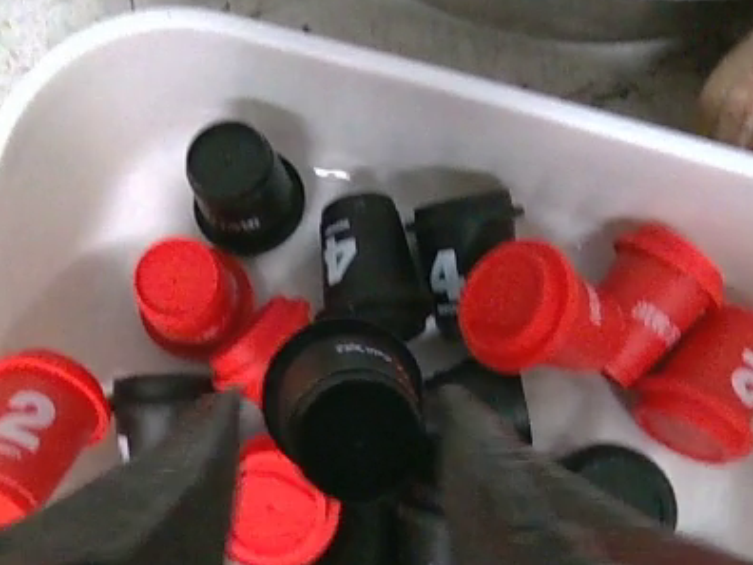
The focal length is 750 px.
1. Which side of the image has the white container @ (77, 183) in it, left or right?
left
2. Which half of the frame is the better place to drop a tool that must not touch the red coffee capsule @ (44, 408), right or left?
right
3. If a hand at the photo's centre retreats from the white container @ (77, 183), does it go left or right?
right
